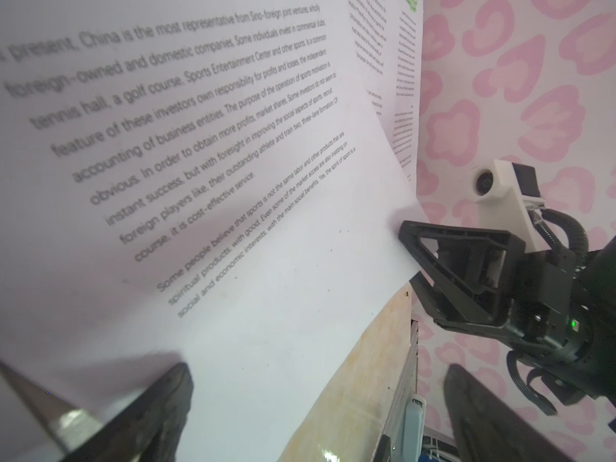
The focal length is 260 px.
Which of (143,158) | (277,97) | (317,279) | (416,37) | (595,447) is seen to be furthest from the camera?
(595,447)

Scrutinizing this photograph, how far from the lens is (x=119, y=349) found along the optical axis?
80 mm

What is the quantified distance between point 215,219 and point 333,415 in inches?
7.87

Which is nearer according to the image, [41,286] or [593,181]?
[41,286]

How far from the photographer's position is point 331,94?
0.515 feet

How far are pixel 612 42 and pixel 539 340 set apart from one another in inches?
14.29

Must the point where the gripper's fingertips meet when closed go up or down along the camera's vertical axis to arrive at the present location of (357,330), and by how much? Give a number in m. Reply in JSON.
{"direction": "down", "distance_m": 0.019}

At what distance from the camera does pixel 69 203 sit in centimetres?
6.7

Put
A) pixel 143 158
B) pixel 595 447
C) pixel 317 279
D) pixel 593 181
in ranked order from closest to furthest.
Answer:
pixel 143 158
pixel 317 279
pixel 593 181
pixel 595 447

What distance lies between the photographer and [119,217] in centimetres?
7.6

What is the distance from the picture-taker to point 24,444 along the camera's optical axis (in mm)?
63

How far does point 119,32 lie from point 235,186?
54 mm

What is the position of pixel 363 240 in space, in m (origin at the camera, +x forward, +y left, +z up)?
(0.187, -0.040, -0.006)

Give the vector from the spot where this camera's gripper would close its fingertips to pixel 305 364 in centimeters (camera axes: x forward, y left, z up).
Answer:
(6.5, 0.3, -2.6)

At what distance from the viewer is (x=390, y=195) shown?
210 mm

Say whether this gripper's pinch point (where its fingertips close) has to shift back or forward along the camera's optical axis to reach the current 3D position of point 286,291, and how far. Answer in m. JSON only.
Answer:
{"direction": "forward", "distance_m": 0.046}

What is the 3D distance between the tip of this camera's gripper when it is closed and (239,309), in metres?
0.043

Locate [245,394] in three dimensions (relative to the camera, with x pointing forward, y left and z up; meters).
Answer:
(0.124, 0.030, -0.073)

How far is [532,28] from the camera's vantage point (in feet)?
1.033

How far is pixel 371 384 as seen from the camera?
0.301m

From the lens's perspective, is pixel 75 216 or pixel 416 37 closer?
pixel 75 216

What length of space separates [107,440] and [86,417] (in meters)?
0.017

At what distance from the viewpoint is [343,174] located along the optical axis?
0.571 feet

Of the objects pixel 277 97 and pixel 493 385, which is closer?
pixel 277 97

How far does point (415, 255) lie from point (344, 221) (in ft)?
0.200

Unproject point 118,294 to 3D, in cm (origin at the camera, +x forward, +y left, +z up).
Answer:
(7.8, 5.6, -1.7)

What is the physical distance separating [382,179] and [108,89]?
0.176m
